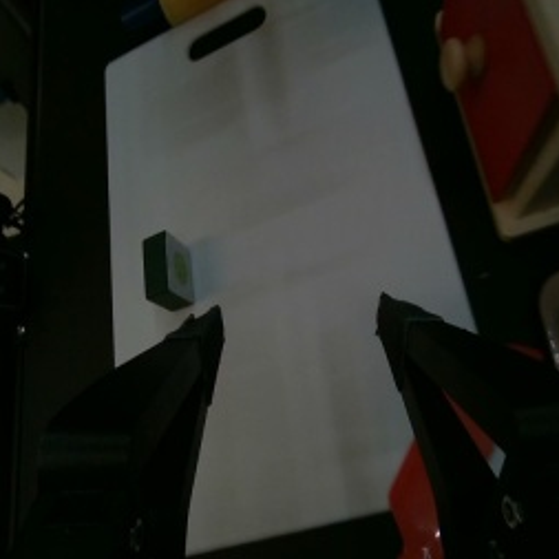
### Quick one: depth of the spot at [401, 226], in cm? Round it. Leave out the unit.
24

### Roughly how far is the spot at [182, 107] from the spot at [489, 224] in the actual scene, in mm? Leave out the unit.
264

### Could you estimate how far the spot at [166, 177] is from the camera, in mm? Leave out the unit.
308

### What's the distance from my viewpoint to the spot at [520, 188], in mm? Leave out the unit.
200

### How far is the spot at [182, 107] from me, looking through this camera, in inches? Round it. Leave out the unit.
13

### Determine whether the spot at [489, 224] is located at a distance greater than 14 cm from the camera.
yes

